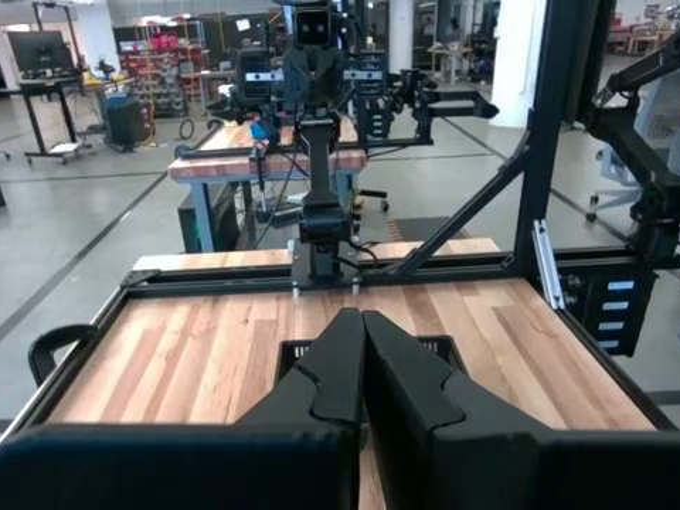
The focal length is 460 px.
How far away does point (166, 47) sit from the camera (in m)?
4.807

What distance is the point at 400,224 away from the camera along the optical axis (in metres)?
3.012

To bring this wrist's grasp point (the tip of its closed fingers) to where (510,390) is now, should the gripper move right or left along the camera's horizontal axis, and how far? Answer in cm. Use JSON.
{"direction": "right", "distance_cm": 20.9}

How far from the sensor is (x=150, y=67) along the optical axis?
4.839 m

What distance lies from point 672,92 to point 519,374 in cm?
307.5

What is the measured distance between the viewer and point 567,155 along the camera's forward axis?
14.526 ft

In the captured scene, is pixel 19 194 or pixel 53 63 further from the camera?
pixel 53 63

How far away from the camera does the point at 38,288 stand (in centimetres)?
251.0

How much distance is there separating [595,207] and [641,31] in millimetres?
2234

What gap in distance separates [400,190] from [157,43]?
10.437ft

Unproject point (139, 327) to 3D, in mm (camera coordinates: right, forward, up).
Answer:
(-329, 734, -120)

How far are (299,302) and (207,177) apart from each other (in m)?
1.111

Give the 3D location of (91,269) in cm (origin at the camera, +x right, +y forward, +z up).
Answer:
(-150.1, 268.3, -8.9)

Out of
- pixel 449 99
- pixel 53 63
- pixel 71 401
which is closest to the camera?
pixel 71 401

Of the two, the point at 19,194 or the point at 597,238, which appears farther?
the point at 19,194

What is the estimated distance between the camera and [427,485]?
6.2 cm

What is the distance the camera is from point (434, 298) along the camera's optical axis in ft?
2.595

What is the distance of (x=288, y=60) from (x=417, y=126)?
139.7 cm

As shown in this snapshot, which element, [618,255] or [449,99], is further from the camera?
[449,99]

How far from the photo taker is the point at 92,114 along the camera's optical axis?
17.297ft

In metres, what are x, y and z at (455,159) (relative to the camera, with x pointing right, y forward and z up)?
(1.086, 4.403, 0.905)

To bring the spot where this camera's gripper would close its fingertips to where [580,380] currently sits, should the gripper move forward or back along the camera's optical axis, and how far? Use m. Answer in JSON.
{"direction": "forward", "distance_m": 0.487}

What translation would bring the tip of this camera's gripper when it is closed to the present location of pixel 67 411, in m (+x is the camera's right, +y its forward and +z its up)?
(-0.355, 0.457, -0.181)

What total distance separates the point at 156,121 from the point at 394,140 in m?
4.367

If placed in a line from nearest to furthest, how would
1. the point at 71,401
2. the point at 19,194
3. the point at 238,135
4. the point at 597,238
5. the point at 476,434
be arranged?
the point at 476,434 < the point at 71,401 < the point at 238,135 < the point at 597,238 < the point at 19,194

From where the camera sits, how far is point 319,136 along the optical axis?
828 millimetres

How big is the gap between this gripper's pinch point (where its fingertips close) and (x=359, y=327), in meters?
0.016
